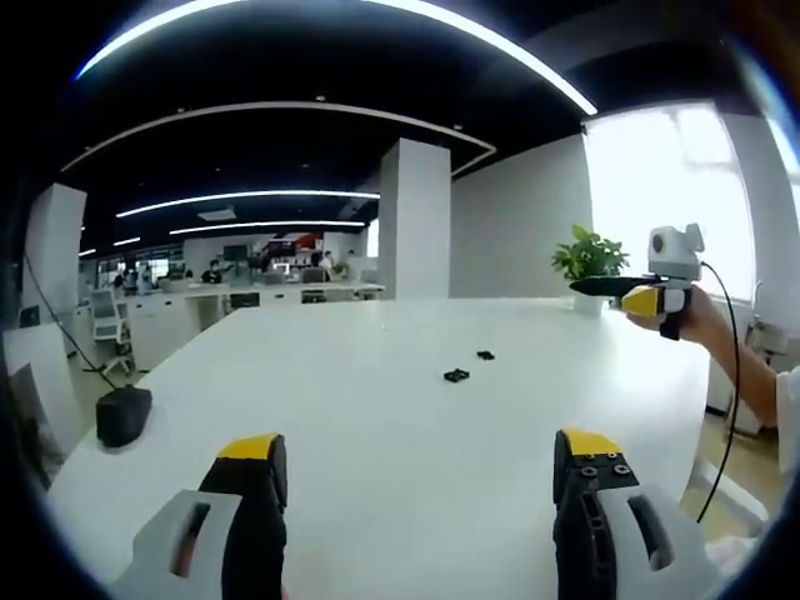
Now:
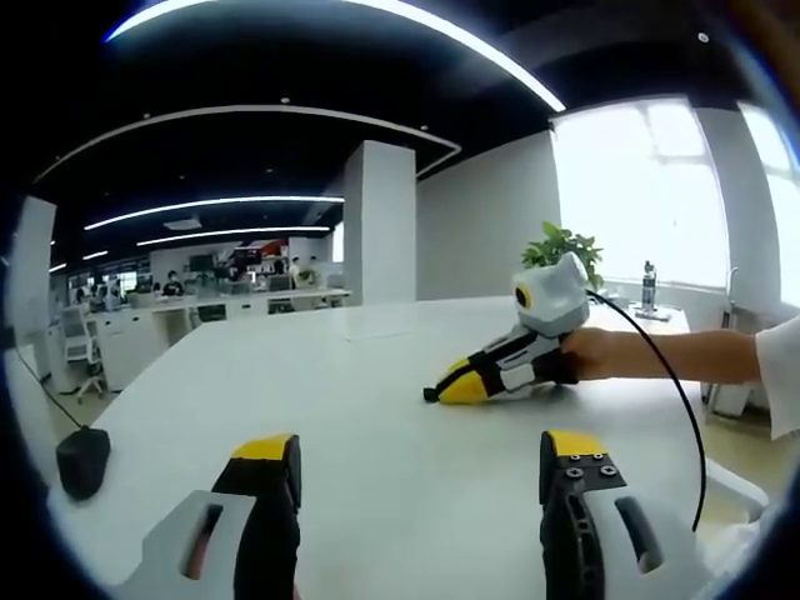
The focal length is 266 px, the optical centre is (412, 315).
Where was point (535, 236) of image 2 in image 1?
[565, 239]
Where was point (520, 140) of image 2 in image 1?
[553, 143]
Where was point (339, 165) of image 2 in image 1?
[374, 162]
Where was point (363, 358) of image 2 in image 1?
[390, 347]
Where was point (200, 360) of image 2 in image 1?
[234, 342]
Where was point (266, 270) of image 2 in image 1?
[300, 263]
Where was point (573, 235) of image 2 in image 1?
[601, 239]
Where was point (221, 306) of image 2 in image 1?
[255, 295]
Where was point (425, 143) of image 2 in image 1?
[460, 142]
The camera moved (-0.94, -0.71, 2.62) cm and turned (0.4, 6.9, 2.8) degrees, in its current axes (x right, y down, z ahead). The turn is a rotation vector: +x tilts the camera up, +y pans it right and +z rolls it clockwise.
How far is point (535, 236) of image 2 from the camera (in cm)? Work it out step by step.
Match in image 1: (565, 239)
Lens distortion: too large to triangulate
Depth: about 246.9 cm
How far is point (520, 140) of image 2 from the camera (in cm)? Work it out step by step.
Match in image 1: (553, 143)
Lens distortion: too large to triangulate
Depth: about 234.1 cm
